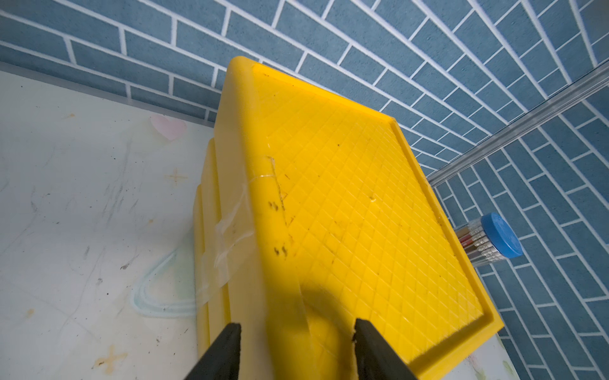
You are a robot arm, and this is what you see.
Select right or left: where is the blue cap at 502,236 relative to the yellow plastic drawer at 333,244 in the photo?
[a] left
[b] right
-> [b] right
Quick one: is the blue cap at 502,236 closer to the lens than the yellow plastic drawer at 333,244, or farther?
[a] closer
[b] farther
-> [b] farther
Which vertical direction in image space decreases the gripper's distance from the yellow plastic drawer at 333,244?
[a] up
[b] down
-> [a] up
